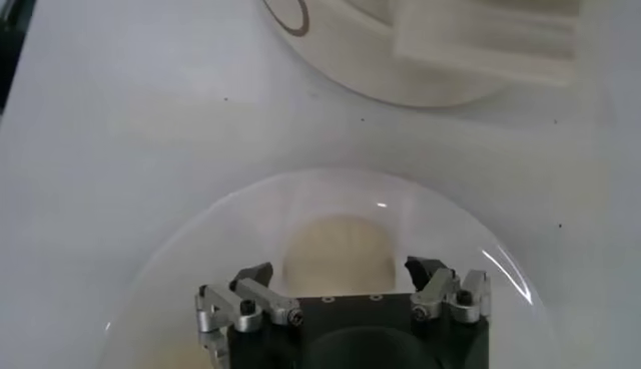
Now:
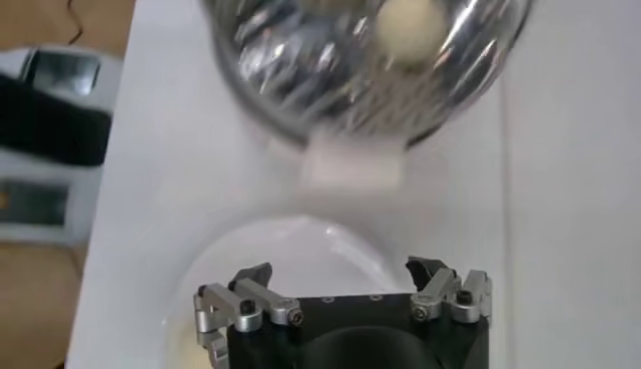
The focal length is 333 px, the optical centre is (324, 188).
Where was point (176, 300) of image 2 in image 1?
[136, 309]
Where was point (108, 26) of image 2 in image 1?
out of view
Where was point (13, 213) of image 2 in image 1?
out of view
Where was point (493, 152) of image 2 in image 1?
out of view
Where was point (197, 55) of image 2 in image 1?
out of view
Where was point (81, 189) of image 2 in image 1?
hidden
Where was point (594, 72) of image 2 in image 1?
out of view
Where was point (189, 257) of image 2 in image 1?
[165, 229]
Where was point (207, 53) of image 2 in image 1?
out of view
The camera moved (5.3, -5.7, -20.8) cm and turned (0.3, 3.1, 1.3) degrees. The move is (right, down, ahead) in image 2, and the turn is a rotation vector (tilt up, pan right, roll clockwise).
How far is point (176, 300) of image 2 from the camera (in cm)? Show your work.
In image 1: (136, 309)
Lens distortion: small
With the camera's turn undone = (136, 309) rotated by (-0.3, -3.1, -1.3) degrees = (114, 320)
Parallax in x = 114 - 176 = -62 px
Pixels from centre = 114 - 324 = -210 px
Depth = (focal length · move right - pixels from centre · move ahead) / parallax = (333 · 5.3 - (-210) · (-20.8)) / (-62) = (1764.9 - 4368) / (-62) = -2603.1 / (-62) = 42.0 cm
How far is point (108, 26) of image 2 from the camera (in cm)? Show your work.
In image 1: out of view, so can't triangulate
Depth ≈ 126.4 cm
